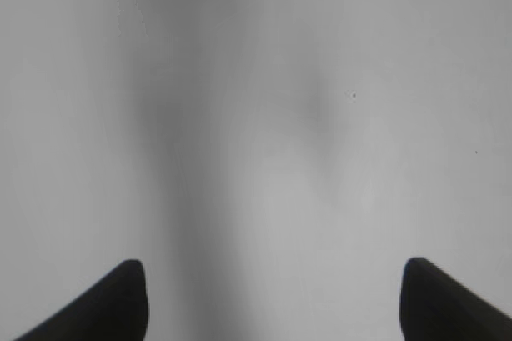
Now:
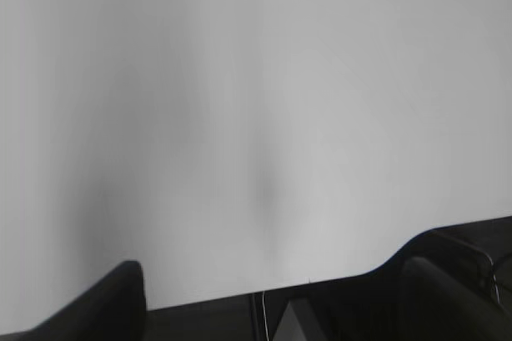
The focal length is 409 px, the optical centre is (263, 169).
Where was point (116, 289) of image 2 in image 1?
on the gripper
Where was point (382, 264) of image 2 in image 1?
out of view
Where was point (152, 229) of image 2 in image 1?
out of view
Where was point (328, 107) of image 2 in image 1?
hidden
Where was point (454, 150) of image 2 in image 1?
out of view
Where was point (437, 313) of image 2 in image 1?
on the gripper
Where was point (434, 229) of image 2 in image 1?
out of view
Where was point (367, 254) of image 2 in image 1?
out of view
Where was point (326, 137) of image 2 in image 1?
hidden
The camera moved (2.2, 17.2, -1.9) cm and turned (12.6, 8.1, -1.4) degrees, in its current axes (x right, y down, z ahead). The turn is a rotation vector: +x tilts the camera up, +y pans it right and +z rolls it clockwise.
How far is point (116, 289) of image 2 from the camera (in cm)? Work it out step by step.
Same point in image 1: it moves with the camera, so can't triangulate
Depth ≈ 10.0 cm
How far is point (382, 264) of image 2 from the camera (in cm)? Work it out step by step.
Same point in image 1: out of view, so can't triangulate
Depth ≈ 27.4 cm
